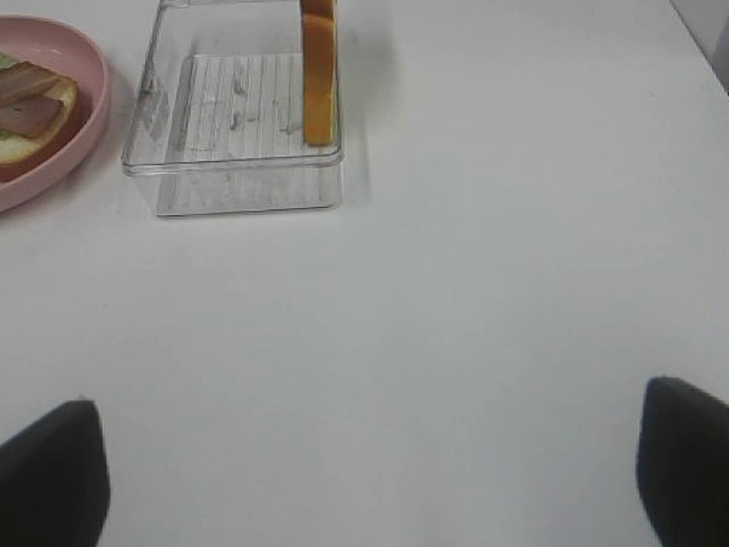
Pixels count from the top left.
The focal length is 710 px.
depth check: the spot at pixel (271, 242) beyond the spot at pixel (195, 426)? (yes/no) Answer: Yes.
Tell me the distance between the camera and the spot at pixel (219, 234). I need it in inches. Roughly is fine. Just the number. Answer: 17
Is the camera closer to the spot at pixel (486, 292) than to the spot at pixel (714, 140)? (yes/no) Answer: Yes.
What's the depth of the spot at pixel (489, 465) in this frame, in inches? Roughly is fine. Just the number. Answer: 14
